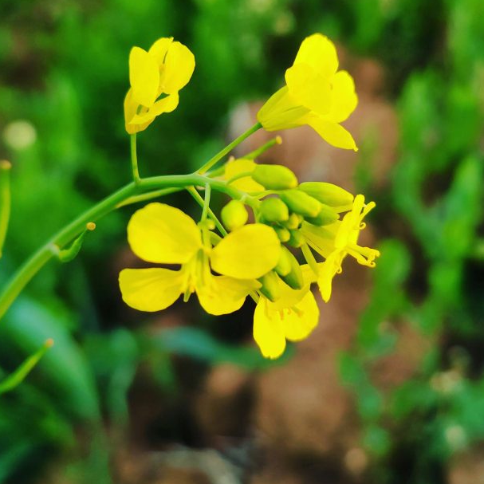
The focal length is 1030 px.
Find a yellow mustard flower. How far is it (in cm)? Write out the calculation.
Position in the image: (194, 261)
Edges: (121, 270), (276, 262)
Size in the image = sqrt((276 - 121)^2 + (270 - 262)^2) = 155 px
Physical size: about 1.6 cm
Distance = focal length * physical size / size in the image = 1030 * 1.6 / 155 = 10.6 cm
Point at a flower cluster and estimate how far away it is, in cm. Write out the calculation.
Position in the image: (257, 209)
Edges: (262, 352), (305, 39)
Size in the image = sqrt((305 - 262)^2 + (352 - 39)^2) = 316 px
Physical size: about 3.4 cm
Distance = focal length * physical size / size in the image = 1030 * 3.4 / 316 = 11.1 cm
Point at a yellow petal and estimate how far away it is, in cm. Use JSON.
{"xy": [163, 234], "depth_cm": 10.6}
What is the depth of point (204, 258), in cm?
10.9
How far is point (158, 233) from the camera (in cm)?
10.6
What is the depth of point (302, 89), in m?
0.112
